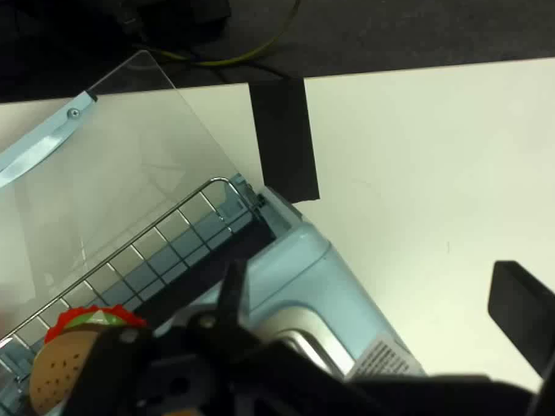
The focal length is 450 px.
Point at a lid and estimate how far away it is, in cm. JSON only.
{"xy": [65, 194], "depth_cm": 38.7}
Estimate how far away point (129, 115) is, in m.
0.381
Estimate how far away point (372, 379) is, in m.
0.097
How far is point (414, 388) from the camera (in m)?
0.094
